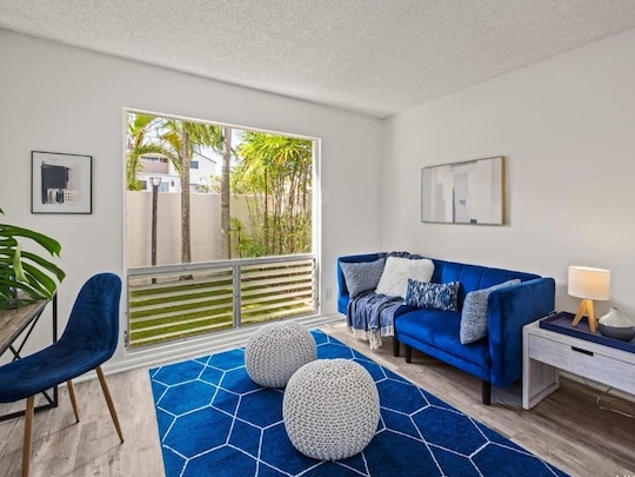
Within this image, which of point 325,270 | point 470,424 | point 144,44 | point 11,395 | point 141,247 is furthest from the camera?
point 325,270

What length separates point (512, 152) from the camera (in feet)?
9.82

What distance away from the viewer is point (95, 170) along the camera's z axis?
9.47ft

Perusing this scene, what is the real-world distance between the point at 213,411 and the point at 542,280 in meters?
2.47

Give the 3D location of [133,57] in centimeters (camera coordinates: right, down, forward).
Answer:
(-148, -147, 291)

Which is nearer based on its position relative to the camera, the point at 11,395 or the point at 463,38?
the point at 11,395

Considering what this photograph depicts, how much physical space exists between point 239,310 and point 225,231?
831 millimetres

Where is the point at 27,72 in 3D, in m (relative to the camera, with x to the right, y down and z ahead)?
(-2.09, -1.20, 2.64)

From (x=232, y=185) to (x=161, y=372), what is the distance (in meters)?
1.86

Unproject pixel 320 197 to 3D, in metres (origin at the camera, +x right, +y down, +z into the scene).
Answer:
(0.04, -0.48, 4.06)

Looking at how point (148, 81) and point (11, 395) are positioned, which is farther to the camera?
point (148, 81)

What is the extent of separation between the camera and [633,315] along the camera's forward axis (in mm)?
2299

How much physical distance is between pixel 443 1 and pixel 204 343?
332cm

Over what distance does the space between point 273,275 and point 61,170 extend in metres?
2.05

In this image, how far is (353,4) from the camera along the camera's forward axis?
208 centimetres

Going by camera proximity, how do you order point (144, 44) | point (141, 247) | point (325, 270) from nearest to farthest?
1. point (144, 44)
2. point (141, 247)
3. point (325, 270)

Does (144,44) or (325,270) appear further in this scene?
(325,270)

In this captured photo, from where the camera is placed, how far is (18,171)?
8.65ft

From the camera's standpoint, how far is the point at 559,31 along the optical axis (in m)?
2.29

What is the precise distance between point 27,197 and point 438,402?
328cm

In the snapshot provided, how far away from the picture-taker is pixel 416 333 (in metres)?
2.76

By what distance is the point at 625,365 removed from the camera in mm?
1814

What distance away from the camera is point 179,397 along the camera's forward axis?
253 centimetres
